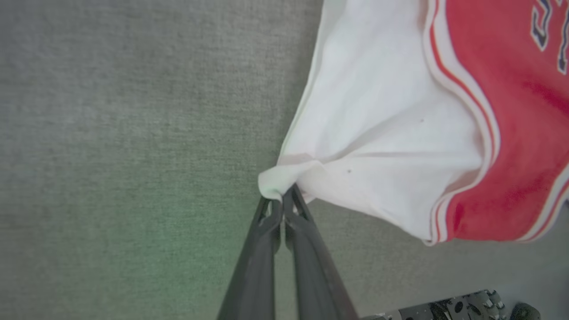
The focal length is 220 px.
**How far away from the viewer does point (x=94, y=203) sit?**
The depth is 9.0 cm.

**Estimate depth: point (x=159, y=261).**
Somewhere near 9.7 cm.

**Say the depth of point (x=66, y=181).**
The camera is 8.8 cm from point (x=66, y=181).

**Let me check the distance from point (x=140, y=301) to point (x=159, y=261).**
It's about 2.2 cm.

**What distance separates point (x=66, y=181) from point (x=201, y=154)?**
Around 5.6 cm, point to point.

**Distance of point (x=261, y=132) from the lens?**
Roughly 9.9 cm from the viewpoint.

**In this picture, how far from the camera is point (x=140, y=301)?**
Roughly 9.8 cm.

